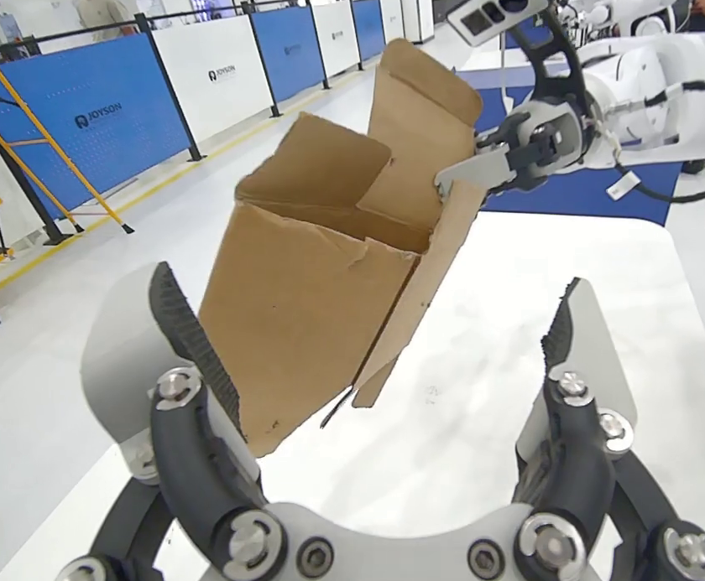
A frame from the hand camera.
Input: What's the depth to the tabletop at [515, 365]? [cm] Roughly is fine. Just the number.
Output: 43
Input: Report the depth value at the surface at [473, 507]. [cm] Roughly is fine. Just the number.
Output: 32
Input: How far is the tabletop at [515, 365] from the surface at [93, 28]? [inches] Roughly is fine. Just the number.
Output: 144
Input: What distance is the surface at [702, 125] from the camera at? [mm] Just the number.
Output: 279
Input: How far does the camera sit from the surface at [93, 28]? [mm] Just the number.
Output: 2833
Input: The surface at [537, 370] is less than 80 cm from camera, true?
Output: yes
